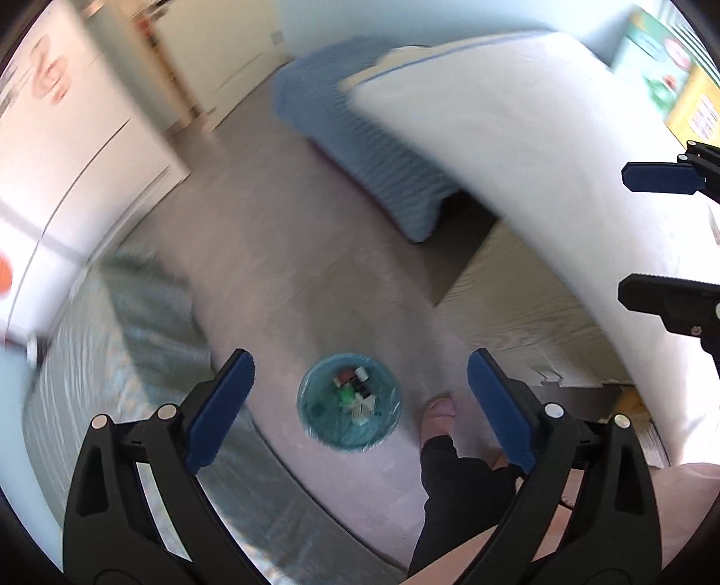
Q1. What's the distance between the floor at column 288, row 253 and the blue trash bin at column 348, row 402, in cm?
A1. 56.2cm.

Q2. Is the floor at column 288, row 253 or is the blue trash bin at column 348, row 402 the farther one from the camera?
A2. The floor.

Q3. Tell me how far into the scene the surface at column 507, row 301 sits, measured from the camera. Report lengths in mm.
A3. 432mm.

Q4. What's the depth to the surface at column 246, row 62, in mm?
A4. 1208mm.

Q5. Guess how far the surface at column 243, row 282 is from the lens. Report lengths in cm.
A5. 96.5cm.

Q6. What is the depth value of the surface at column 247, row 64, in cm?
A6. 122.8cm.

